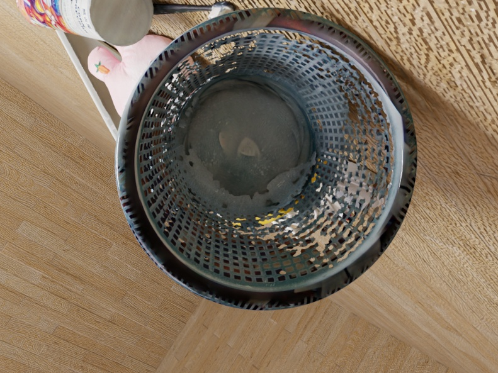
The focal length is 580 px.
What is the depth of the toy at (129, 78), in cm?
70.9
